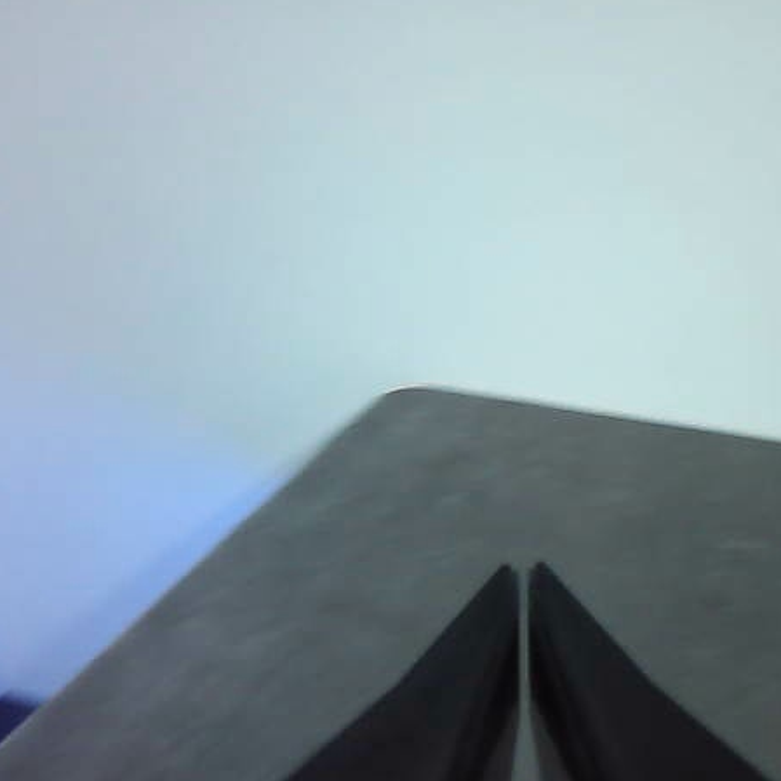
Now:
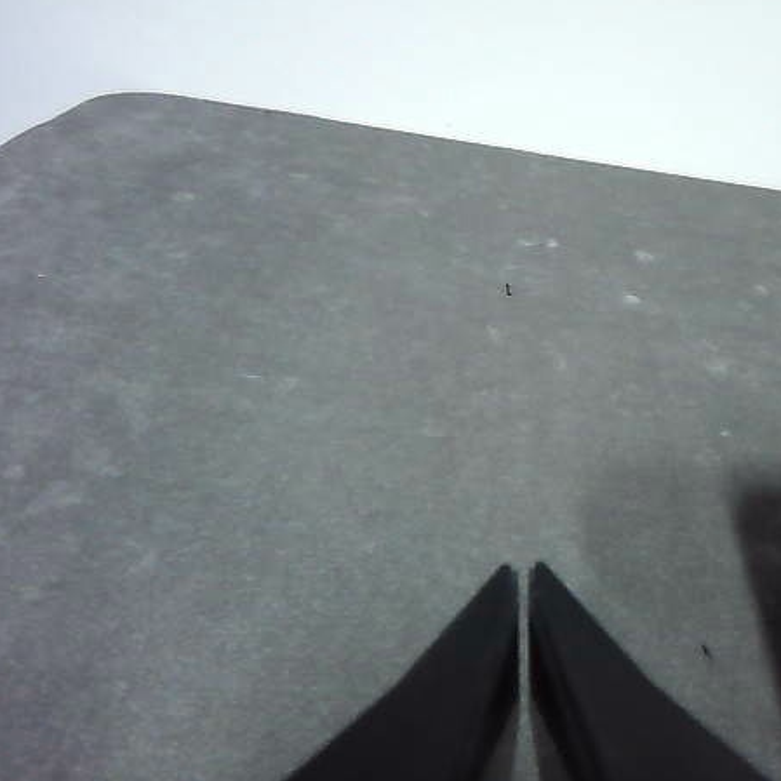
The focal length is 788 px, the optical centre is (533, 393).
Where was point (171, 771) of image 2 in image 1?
out of view
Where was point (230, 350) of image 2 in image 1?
hidden
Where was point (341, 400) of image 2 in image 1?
hidden
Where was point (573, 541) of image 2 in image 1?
out of view
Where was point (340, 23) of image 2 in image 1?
[573, 336]
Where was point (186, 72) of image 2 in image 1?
[452, 372]
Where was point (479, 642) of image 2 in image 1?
on the gripper
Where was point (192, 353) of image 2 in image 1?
hidden
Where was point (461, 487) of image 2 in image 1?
out of view
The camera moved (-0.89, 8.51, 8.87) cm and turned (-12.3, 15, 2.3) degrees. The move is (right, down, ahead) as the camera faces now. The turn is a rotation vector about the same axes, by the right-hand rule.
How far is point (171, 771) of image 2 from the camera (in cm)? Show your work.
Match in image 1: out of view, so can't triangulate
Depth: about 21.1 cm
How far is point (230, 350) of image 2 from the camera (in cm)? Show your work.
Match in image 1: hidden, so can't triangulate
Depth: about 38.0 cm
